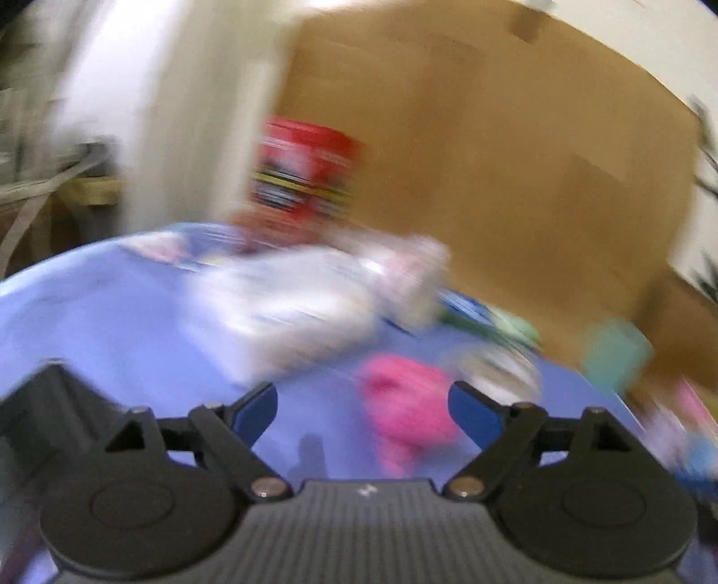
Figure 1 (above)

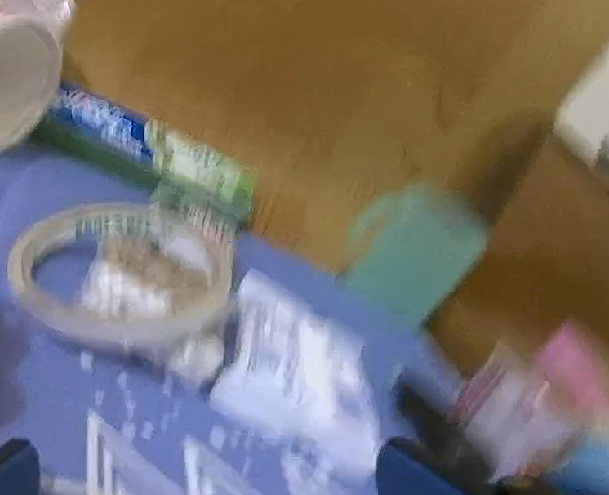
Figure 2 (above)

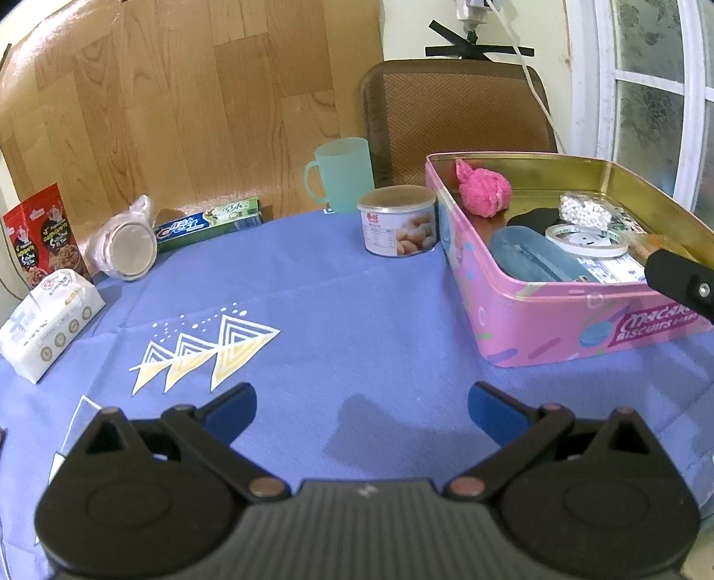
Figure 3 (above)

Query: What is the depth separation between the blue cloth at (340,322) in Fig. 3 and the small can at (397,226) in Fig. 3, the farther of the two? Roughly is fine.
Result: 54 mm
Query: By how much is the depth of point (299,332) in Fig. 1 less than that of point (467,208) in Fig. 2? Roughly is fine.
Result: 325 mm
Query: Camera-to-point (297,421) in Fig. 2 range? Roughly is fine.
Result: 243 mm
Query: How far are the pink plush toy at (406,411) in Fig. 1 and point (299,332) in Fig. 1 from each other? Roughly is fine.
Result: 100 mm
